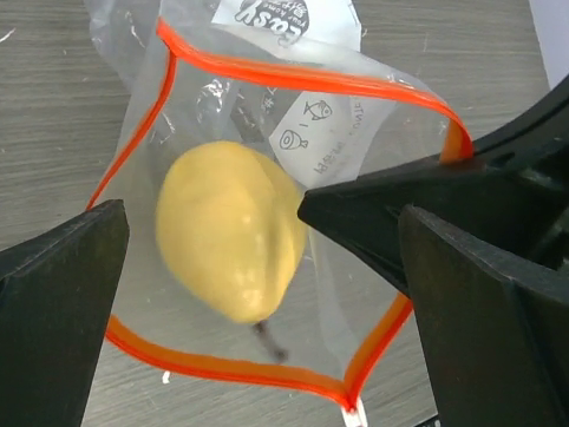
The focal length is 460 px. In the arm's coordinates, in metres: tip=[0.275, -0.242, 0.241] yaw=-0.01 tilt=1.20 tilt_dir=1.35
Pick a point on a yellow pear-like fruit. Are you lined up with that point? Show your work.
Yellow pear-like fruit: pixel (230, 234)
Going straight down, the gripper lands at: (179, 235)
Error right in the picture ≈ 0.020 m
Error up in the picture ≈ 0.000 m
Picture right, in the arm's axes = (cos(yaw), sin(yaw)) = (cos(-0.01), sin(-0.01)) = (1.000, -0.010)
Picture up, in the arm's axes = (-sin(yaw), cos(yaw)) = (0.010, 1.000)
Move = error right * picture right + error up * picture up = 0.020 * (1.000, -0.010) + 0.000 * (0.010, 1.000) = (0.020, 0.000) m
Target = tip + move = (0.275, -0.242) + (0.020, 0.000) = (0.295, -0.242) m
Length of the move = sqrt(0.020^2 + 0.000^2) = 0.02000 m
Lined up (within 0.02 m)? 0.02000 >= 0.02, so no
